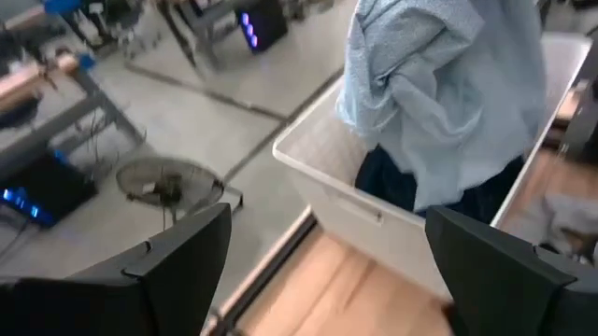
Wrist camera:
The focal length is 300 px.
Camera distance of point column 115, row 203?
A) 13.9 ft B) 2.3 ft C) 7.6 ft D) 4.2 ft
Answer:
C
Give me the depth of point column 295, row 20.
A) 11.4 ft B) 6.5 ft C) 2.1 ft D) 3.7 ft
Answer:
A
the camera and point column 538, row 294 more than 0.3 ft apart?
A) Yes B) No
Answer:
B
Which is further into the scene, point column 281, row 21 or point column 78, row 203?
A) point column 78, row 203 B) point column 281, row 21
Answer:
B
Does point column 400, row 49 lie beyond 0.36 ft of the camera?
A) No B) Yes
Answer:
B
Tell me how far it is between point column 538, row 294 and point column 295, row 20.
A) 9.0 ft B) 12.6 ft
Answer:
B
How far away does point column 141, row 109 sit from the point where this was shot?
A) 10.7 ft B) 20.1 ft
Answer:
A
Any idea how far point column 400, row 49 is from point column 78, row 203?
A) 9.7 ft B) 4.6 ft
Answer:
A
